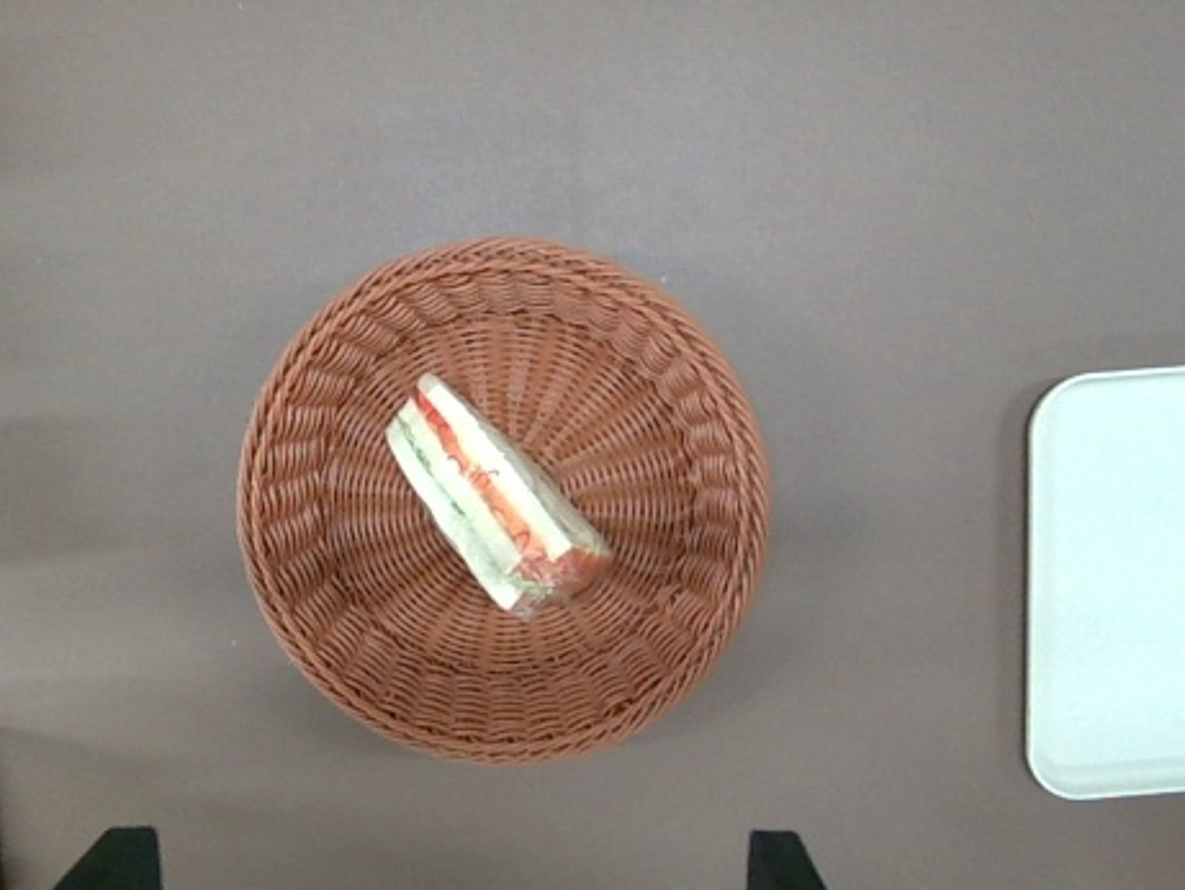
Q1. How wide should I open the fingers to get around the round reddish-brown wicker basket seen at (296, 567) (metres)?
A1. 0.290

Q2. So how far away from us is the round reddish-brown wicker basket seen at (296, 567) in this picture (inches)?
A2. 22.8

